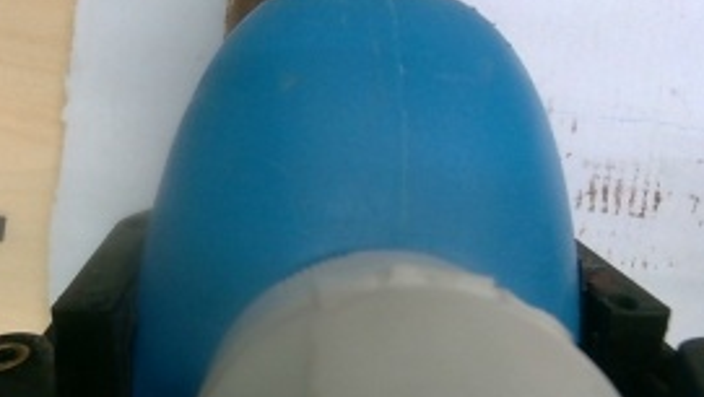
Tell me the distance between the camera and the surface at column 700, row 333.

20.6 in

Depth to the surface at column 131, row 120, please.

16.9 in

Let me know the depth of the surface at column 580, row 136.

19.1 in

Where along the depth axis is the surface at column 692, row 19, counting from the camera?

19.4 in

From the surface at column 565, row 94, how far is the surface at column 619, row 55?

2.1 in

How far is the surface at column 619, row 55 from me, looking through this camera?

19.1 in

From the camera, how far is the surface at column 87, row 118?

16.7 in

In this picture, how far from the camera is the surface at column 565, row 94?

18.9 in

